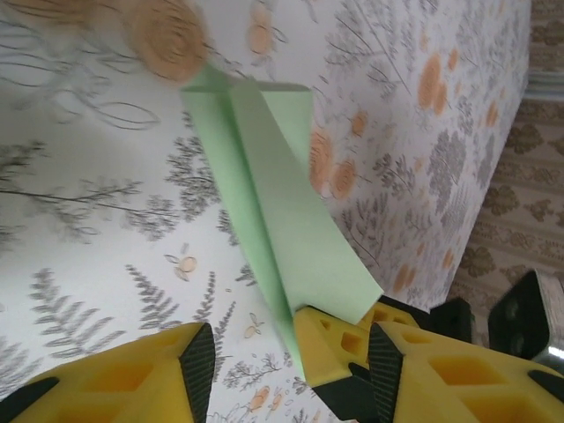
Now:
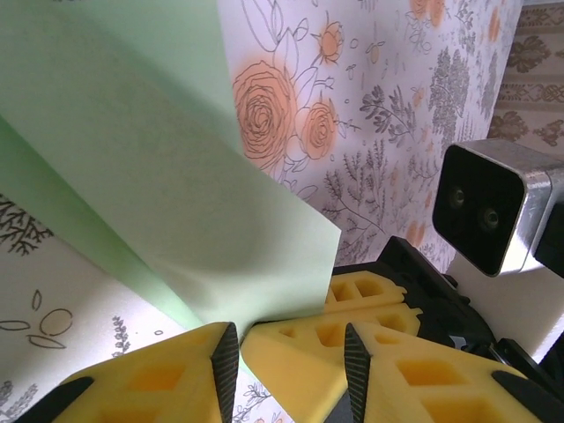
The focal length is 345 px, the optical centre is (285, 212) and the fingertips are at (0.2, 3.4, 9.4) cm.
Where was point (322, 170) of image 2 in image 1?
[341, 207]
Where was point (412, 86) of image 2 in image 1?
[415, 156]
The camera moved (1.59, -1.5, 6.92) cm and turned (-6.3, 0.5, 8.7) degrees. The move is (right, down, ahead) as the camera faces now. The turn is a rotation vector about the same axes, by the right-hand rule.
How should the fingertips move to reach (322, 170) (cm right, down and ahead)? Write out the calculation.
Match in image 1: (341, 207)
Lens distortion: small
Without the rotation = (341, 207) rotated by (6.3, -0.5, -8.7) degrees = (334, 161)
Disparity in x = 334 - 322 = 12 px
Pixels from centre = 334 - 285 = 49 px
Depth = (focal length * move right - pixels from centre * move ahead) / disparity = (345 * 1.59 - 49 * 6.92) / 12 = (548.55 - 339.08) / 12 = 209.47 / 12 = 17.5 cm
Right of the camera = (x - centre x) * depth / focal length = (322 - 285) * 17.5 / 345 = 1.9 cm
Down from the camera = (y - centre y) * depth / focal length = (170 - 212) * 17.5 / 345 = -2.1 cm
Offset = (right, down, depth) - fingertips = (1.9, -2.1, 17.5) - (0.2, 3.4, 9.4) = (1.7, -5.5, 8.1) cm
Would closing now pinch that exact spot? no
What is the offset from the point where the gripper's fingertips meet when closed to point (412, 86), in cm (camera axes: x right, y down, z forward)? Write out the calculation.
Match in image 1: (415, 156)
Lens distortion: small
Without the rotation = (415, 156) rotated by (6.3, -0.5, -8.7) degrees = (402, 97)
Disparity in y = 97 - 86 = 11 px
Pixels from centre = 97 - 212 = -115 px
Depth = (focal length * move down - pixels from centre * move ahead) / disparity = (345 * (-1.5) - (-115) * 6.92) / 11 = (-517.5 - (-795.8)) / 11 = 278.3 / 11 = 25.3 cm
Right of the camera ~ 9.5 cm
Down from the camera ~ -9.3 cm
Offset = (right, down, depth) - fingertips = (9.5, -9.3, 25.3) - (0.2, 3.4, 9.4) = (9.3, -12.7, 15.9) cm
Would closing now pinch that exact spot? no
